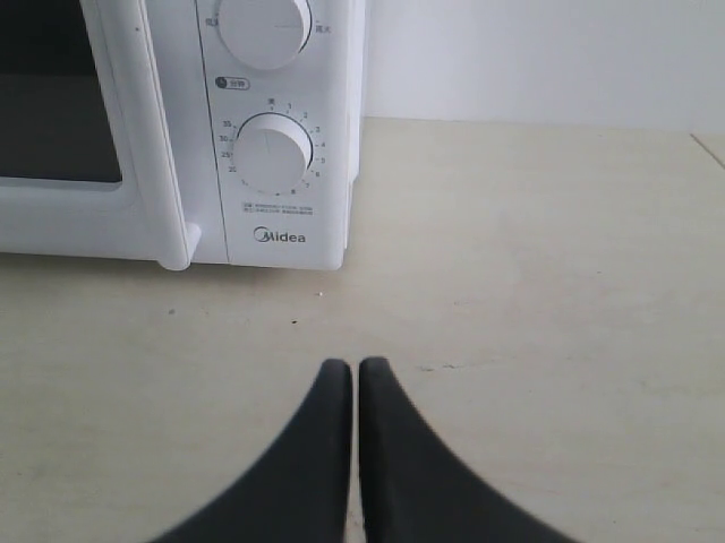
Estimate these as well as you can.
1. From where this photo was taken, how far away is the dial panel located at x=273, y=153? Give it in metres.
0.320 m
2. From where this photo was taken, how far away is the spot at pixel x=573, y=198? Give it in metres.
0.509 m
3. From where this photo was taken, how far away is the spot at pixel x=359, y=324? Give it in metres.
0.370 m
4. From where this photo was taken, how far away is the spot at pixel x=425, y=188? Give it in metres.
0.519 m
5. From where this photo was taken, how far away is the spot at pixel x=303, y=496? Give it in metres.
0.068 m
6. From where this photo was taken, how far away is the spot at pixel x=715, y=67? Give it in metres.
0.585 m
